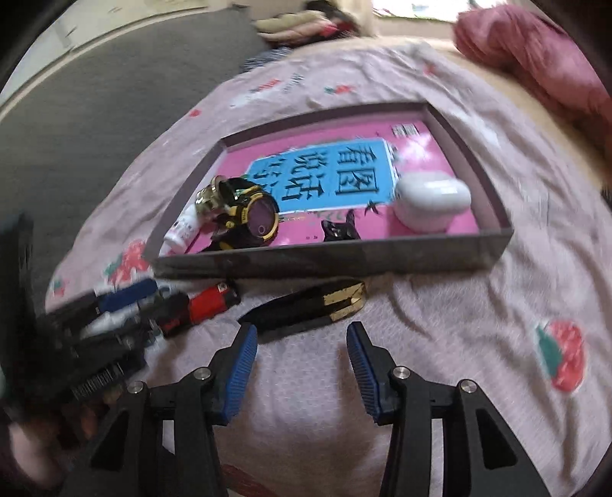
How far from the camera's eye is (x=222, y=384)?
74mm

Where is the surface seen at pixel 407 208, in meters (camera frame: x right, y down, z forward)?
(0.065, -0.037, 0.134)

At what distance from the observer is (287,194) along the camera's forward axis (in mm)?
217

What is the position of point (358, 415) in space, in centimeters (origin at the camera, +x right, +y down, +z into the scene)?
(3.1, 8.3, 11.1)

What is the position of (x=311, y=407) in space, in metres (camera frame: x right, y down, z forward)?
(0.005, 0.083, 0.121)

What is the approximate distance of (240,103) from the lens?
1.594ft

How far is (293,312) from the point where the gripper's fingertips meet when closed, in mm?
20

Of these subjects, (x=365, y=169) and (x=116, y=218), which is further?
(x=116, y=218)

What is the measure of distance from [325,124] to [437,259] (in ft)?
0.80

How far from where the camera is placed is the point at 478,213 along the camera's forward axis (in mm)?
136

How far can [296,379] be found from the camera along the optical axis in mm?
136

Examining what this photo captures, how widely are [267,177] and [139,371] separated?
0.23m

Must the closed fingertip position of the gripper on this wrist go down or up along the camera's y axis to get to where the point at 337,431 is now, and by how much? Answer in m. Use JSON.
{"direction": "down", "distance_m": 0.056}

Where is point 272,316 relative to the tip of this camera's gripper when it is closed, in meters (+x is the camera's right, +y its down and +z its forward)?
(-0.022, -0.005, 0.020)

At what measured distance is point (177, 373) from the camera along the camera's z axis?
15.8cm

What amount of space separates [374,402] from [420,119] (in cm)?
31.5

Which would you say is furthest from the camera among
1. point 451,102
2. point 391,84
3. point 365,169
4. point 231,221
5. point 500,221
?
point 391,84

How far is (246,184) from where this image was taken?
19.6 centimetres

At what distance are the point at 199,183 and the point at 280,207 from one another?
148 mm

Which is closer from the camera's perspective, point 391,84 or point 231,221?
point 231,221

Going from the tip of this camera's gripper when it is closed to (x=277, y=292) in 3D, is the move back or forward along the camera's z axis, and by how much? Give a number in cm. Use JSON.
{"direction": "forward", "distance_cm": 4.5}

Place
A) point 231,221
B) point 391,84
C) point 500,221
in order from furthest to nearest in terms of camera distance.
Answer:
point 391,84
point 231,221
point 500,221

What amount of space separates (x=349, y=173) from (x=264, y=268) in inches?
4.82

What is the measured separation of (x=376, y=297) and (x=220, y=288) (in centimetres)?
12.2

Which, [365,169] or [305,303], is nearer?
[305,303]

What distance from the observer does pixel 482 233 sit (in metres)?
0.10

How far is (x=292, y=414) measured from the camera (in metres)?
0.12
